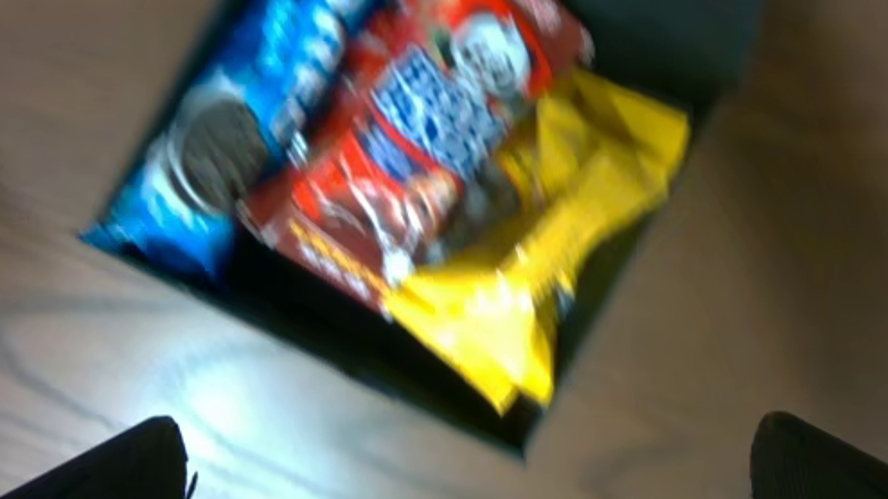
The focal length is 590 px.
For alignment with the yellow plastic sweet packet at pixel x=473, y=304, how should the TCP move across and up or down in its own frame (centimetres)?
0.5 centimetres to the right, then 3.6 centimetres down
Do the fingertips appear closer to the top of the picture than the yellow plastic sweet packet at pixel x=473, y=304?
no
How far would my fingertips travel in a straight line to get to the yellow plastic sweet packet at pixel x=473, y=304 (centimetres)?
approx 11.9 centimetres
